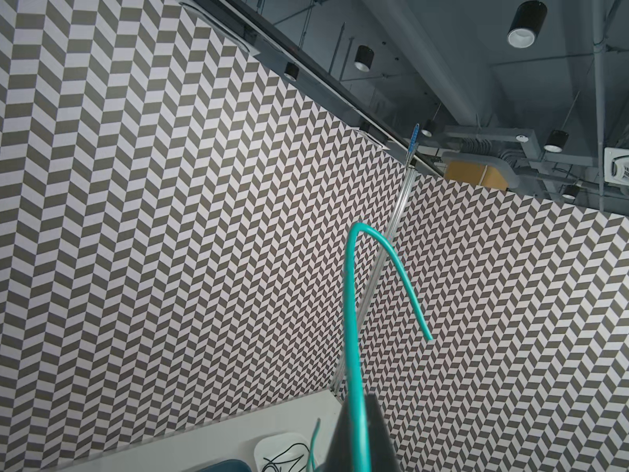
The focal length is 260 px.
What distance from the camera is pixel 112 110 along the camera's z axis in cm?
55.8

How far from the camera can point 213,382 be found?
2.628ft

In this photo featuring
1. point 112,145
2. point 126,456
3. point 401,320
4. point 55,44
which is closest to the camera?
point 55,44

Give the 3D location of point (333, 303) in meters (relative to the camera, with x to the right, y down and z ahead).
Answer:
(0.079, 0.236, 0.948)

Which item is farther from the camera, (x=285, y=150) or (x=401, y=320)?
(x=401, y=320)

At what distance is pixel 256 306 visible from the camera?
805 mm

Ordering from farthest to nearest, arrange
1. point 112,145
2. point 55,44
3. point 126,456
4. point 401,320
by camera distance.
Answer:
point 401,320
point 126,456
point 112,145
point 55,44

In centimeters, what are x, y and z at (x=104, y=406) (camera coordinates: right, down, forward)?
(-48.8, 37.8, 68.0)

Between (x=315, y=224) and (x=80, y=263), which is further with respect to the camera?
(x=315, y=224)

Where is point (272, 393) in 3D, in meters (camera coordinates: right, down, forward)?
(-0.139, 0.514, 0.911)

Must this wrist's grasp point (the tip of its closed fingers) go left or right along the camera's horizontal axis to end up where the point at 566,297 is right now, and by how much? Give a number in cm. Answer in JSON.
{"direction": "right", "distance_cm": 60.2}

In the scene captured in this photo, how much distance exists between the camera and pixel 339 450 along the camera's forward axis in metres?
0.063

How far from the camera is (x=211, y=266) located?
717mm

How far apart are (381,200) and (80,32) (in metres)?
0.772

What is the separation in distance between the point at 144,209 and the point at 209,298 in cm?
25.0

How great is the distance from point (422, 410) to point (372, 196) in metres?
0.707

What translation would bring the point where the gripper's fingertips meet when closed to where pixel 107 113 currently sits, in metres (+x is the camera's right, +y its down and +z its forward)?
(-0.375, -0.257, 0.467)

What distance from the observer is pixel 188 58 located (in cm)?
58.8

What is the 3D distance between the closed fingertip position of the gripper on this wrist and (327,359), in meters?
0.990

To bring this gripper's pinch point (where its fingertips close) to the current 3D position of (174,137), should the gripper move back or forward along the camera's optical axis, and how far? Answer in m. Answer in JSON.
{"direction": "forward", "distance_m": 0.523}

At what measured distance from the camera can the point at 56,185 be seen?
1.818 ft

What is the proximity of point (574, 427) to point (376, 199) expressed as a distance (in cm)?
78.4

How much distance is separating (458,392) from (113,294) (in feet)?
3.070

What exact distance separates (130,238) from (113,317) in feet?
0.566

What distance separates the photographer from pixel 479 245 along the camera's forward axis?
0.737 metres

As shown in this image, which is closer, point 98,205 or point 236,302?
point 98,205

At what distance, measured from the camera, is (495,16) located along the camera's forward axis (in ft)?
5.414
